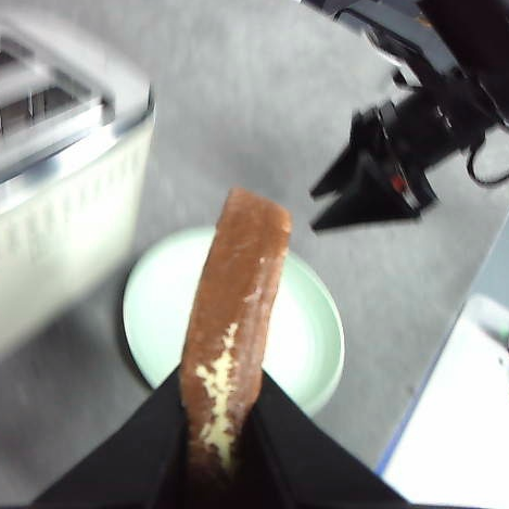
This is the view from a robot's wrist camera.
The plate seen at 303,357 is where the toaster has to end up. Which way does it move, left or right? right
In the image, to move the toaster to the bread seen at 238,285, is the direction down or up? down
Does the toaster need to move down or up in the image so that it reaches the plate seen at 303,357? down
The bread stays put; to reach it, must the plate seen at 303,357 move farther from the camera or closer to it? closer
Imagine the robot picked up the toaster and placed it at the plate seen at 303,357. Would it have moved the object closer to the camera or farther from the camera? farther
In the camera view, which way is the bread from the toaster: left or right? right
